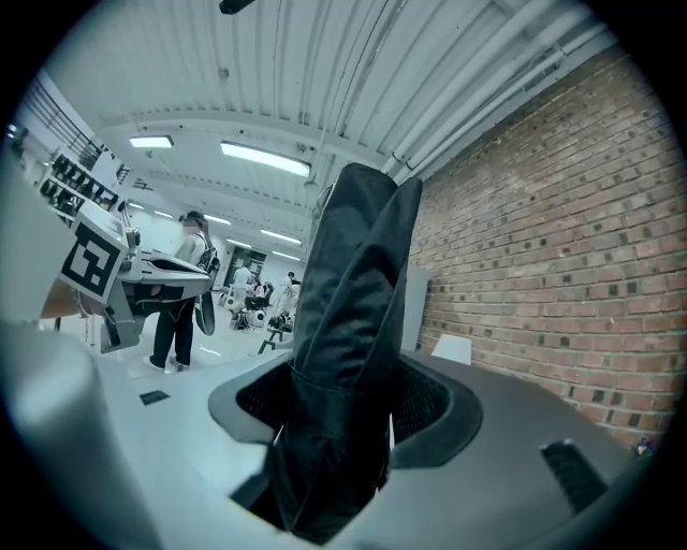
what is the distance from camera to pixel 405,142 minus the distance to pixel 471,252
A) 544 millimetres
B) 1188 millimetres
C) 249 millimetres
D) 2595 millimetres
C
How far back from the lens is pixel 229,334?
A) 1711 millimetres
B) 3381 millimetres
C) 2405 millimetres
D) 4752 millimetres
C
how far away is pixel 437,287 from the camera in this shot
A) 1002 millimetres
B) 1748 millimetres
A
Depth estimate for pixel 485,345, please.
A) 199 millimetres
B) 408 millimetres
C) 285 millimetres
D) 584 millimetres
D
